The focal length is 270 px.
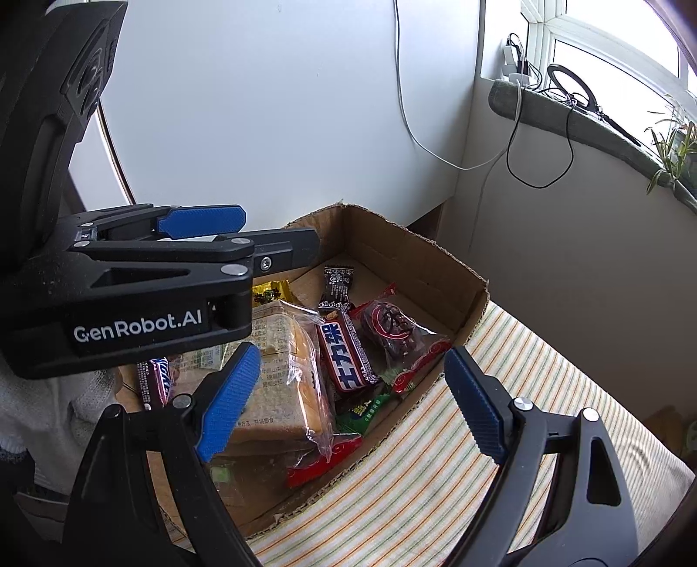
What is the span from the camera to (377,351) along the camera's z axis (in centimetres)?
18.6

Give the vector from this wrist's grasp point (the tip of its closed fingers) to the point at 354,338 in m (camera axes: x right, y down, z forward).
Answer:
(0.002, 0.007, 0.054)

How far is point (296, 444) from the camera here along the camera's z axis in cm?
11.8

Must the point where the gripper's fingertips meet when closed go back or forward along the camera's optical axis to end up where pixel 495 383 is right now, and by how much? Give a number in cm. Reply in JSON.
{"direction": "back", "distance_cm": 4.7}

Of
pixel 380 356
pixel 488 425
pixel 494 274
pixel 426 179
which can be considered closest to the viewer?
pixel 488 425

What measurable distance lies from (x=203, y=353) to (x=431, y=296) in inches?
7.41

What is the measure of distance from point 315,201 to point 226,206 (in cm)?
18.5

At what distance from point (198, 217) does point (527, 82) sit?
0.641 meters

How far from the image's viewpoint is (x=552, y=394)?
0.170 meters

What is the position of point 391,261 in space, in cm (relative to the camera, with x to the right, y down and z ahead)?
(3.8, -1.4, 24.7)

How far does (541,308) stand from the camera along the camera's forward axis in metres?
0.545

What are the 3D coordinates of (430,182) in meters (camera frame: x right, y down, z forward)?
(0.162, -0.188, 0.506)

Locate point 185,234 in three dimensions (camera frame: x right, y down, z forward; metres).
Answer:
(-0.094, -0.024, 0.132)

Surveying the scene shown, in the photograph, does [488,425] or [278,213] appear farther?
[278,213]

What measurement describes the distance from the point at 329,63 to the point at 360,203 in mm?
211

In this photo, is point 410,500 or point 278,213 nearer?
point 410,500

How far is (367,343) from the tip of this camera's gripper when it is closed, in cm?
6.1

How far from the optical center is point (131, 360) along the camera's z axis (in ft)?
0.164

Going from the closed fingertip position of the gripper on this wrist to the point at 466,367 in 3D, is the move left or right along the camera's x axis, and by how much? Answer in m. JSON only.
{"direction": "right", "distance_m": 0.045}

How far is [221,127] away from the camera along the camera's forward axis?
19.1cm

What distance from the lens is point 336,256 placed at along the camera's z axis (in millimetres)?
284

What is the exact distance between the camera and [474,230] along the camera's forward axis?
0.612 metres

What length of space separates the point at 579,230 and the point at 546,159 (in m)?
0.160

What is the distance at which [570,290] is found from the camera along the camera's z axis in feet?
1.514

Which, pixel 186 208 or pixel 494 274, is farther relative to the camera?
pixel 494 274

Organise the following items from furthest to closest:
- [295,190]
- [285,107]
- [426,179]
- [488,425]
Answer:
[426,179] > [295,190] > [285,107] > [488,425]
